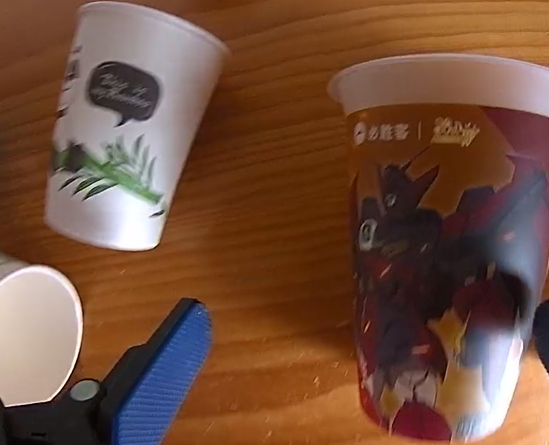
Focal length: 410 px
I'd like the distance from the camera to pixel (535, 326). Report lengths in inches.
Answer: 3.9
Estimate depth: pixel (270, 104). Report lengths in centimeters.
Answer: 18.3
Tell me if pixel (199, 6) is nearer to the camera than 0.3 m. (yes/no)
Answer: yes
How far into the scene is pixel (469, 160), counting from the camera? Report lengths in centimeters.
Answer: 9.2
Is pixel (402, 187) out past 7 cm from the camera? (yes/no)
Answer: yes
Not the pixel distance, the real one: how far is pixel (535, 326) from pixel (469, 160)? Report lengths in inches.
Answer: 2.1
